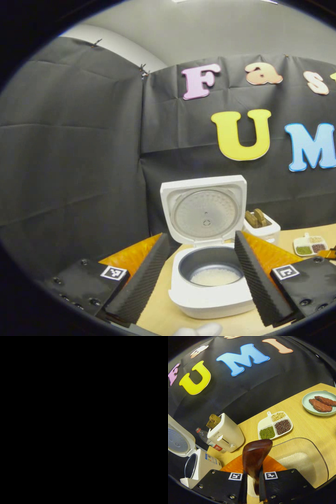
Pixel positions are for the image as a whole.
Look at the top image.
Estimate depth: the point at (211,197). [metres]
0.428 m.
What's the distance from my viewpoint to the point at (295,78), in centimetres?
53.8 cm.
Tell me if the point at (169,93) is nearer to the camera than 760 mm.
Nope.
